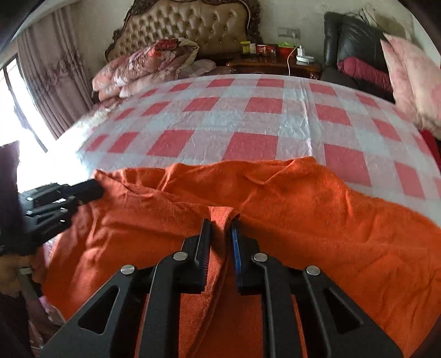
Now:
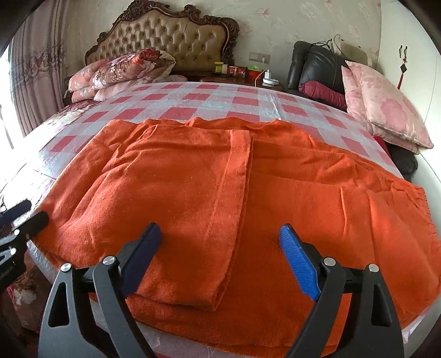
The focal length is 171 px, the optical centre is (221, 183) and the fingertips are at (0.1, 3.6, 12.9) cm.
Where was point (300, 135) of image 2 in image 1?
[332, 191]
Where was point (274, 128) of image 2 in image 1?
[292, 178]
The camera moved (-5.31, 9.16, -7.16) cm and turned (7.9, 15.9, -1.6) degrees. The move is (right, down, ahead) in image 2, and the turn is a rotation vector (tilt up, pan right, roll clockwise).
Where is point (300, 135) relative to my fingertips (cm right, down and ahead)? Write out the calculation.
In image 1: (332, 191)
Lens distortion: too large to triangulate
Estimated depth: about 20.1 cm
Right of the camera: about 10.3 cm
Down from the camera: about -6.3 cm
Offset = (right, down, depth) - fingertips = (10.3, -6.3, 20.1) - (0.1, 3.6, 12.9) = (10.2, -9.9, 7.2) cm
If I closed now, would that point be between the fingertips? no
